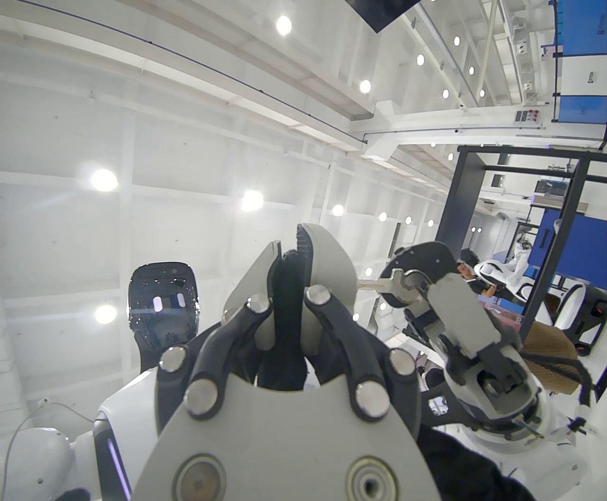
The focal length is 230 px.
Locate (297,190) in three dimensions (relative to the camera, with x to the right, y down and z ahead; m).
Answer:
(0.055, -0.888, 3.687)

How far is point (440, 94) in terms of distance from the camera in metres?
4.505

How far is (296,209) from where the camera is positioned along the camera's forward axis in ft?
12.443

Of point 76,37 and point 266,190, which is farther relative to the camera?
point 266,190

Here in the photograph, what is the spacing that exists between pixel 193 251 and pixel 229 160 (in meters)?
1.318

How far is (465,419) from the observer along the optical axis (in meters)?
0.174

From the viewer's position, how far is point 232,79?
247.4 centimetres

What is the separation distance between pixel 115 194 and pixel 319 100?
3.055 meters

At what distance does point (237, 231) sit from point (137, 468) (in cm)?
320.0

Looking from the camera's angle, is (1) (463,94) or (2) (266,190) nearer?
(2) (266,190)

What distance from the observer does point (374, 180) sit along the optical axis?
454.7 cm

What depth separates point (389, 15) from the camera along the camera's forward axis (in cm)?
248.5

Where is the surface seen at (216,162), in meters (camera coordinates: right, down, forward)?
(-1.022, -1.077, 2.974)

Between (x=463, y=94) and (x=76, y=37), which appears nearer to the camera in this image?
(x=76, y=37)

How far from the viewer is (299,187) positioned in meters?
3.693

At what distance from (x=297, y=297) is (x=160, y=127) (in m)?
3.188

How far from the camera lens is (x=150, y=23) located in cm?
208.5

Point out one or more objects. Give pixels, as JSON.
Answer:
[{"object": "key", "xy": [373, 284]}]
